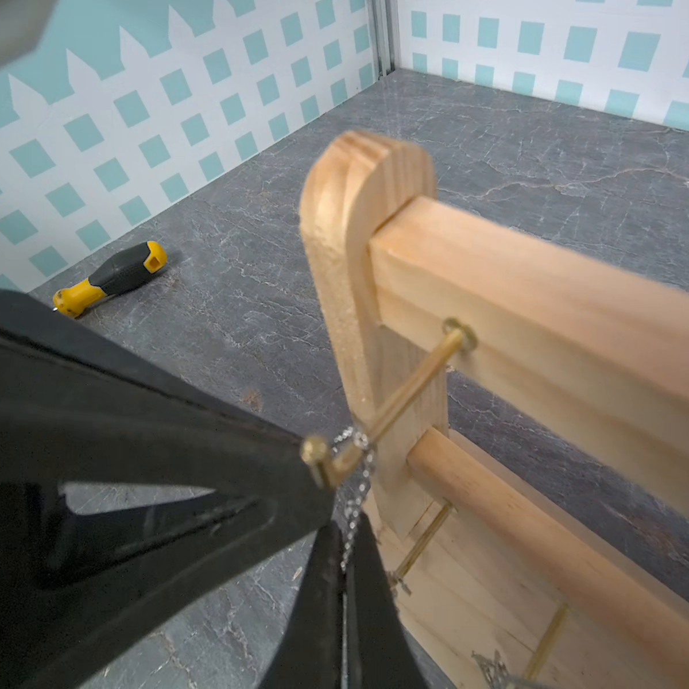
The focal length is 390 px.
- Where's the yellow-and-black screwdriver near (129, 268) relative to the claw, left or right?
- Left.
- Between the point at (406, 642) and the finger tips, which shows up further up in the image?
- The finger tips.
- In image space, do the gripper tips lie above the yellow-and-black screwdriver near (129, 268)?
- No.
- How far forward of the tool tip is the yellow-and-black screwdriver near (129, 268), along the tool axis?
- 29.1 centimetres.
